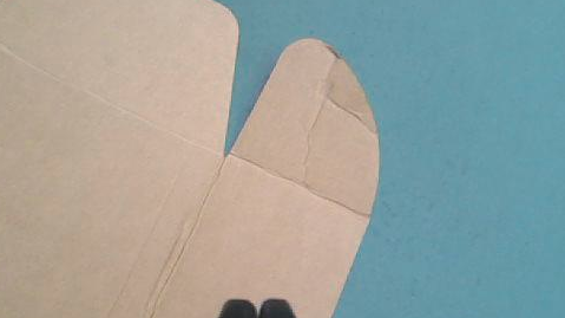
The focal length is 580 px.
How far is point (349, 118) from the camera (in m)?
0.384
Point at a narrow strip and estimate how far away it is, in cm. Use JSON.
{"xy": [274, 240], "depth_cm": 36.1}
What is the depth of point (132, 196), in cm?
35.8
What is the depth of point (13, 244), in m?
0.344
